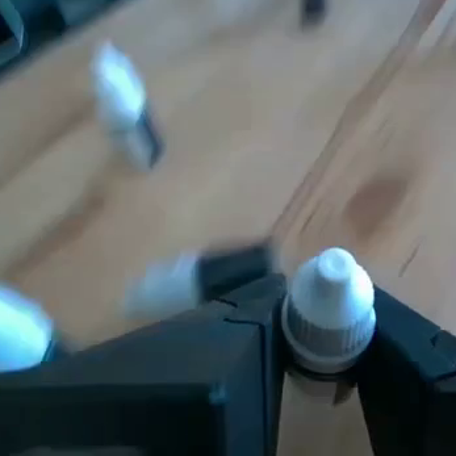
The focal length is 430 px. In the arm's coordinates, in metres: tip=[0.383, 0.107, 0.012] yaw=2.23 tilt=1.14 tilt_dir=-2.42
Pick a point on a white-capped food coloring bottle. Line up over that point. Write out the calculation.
White-capped food coloring bottle: pixel (331, 305)
Going straight down, the gripper lands at: (327, 344)
Gap right in the picture ≈ 0.002 m
Gap up in the picture ≈ -0.020 m (as if seen from straight overhead; perspective puts the point's pixel above the landing spot)
Picture right, in the arm's axes = (cos(yaw), sin(yaw)) = (cos(2.23), sin(2.23)) = (-0.612, 0.790)
Picture up, in the arm's axes = (-sin(yaw), cos(yaw)) = (-0.790, -0.612)
Move = gap right × picture right + gap up × picture up = 0.002 × (-0.612, 0.790) + (-0.020) × (-0.790, -0.612) = (0.015, 0.014) m
Target = tip + move = (0.383, 0.107) + (0.015, 0.014) = (0.398, 0.121) m
Distance to move = √(0.015² + 0.014²) = 0.021 m
Already lined up (within 0.02 m)? 0.021 ≥ 0.02, so no
